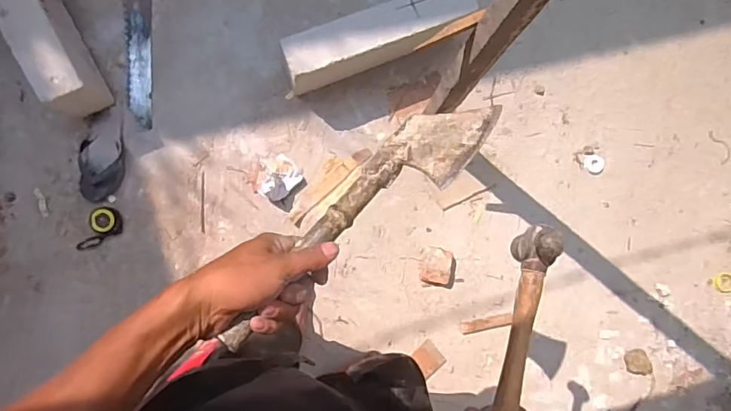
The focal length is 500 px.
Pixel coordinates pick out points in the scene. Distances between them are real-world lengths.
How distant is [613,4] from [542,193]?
58.5 centimetres

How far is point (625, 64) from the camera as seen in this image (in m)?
1.449

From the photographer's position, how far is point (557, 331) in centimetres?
139.3

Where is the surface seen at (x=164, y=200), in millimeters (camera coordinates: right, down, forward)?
(-519, -13, 1294)

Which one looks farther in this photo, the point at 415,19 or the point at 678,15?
the point at 678,15

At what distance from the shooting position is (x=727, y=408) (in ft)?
4.590

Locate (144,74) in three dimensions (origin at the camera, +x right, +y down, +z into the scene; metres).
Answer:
(-0.580, -0.345, 1.313)

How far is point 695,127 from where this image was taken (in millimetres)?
1449

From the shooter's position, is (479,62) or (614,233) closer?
(479,62)

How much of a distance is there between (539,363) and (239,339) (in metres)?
1.167

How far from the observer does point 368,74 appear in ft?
4.463

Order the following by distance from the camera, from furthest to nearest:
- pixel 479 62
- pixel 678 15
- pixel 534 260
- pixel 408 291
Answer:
1. pixel 678 15
2. pixel 408 291
3. pixel 479 62
4. pixel 534 260

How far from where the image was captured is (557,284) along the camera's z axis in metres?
1.383

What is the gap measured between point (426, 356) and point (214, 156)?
2.543 ft

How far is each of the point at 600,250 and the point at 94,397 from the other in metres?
1.365

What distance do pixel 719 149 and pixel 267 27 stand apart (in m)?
1.327

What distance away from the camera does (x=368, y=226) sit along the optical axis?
1.341 m

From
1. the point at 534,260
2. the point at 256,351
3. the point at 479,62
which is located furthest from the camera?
the point at 479,62

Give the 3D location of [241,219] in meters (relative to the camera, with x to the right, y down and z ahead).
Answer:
(-0.329, 0.037, 1.329)

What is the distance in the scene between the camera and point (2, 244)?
1228 mm

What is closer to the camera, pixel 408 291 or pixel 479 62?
pixel 479 62

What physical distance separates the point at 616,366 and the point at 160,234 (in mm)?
1278

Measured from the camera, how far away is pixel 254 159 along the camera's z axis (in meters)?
1.327
